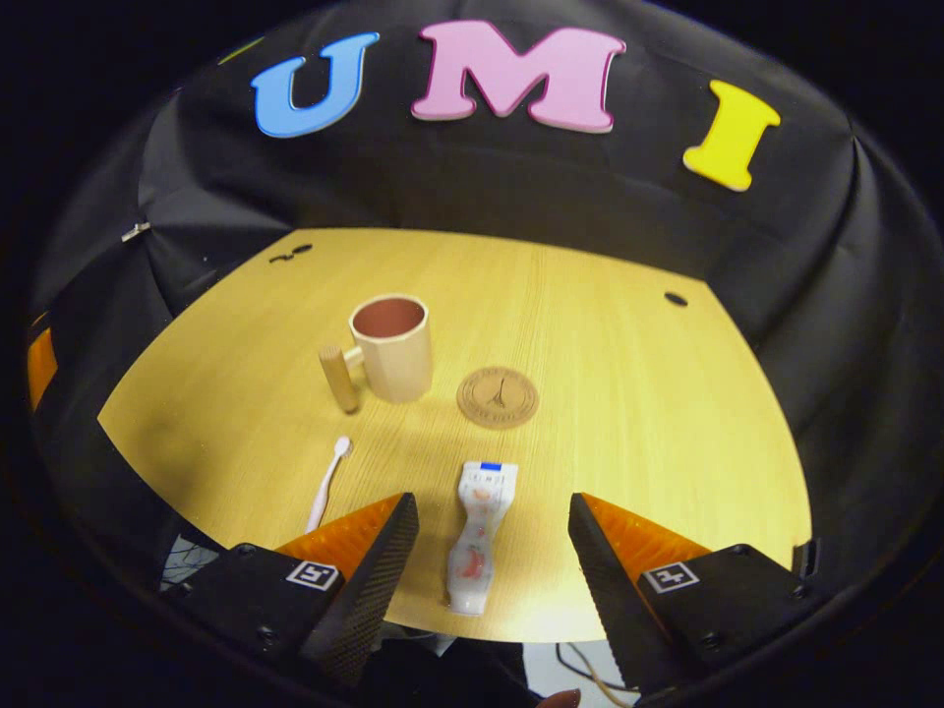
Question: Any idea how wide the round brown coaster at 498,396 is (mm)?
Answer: 89 mm or so.

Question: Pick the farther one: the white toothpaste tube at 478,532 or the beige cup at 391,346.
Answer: The beige cup is further away.

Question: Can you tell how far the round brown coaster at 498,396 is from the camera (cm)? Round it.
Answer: About 34 cm.

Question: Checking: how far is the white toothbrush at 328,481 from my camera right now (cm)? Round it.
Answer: About 25 cm.

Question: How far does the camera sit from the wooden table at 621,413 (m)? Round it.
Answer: 0.33 m or so.

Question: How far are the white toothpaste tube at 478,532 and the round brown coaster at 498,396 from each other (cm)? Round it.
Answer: They're about 17 cm apart.

